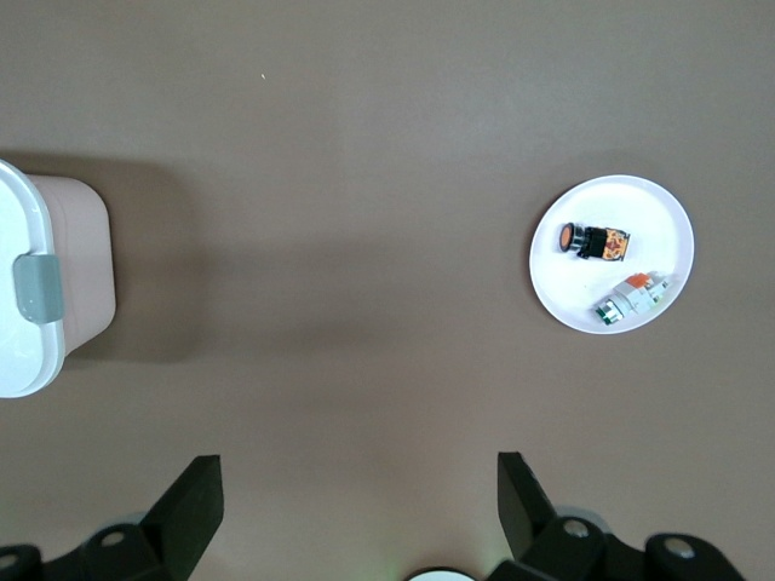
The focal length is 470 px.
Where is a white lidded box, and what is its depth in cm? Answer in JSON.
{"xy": [35, 292], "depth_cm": 43.4}
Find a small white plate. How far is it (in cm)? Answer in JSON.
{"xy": [616, 200], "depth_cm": 53.0}
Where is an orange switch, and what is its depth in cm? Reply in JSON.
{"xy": [589, 240], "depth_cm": 52.0}
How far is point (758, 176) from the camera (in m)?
0.521
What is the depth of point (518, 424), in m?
0.610
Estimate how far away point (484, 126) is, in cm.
52.4
